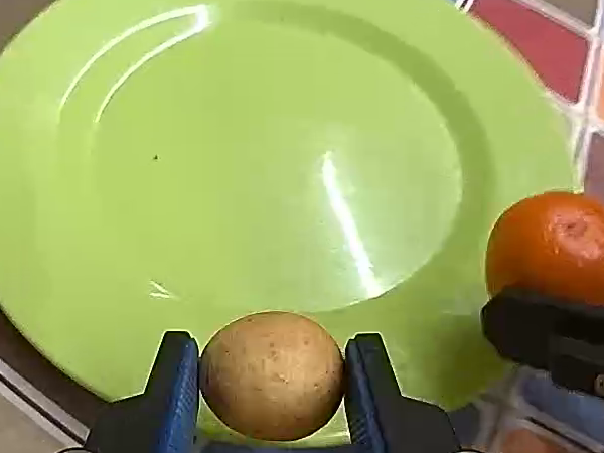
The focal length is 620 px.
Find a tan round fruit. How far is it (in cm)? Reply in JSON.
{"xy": [269, 374], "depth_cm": 10.5}
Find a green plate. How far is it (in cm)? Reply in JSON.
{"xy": [207, 139], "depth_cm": 22.0}
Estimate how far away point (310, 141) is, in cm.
22.4
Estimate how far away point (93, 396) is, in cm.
16.5
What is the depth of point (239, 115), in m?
0.228
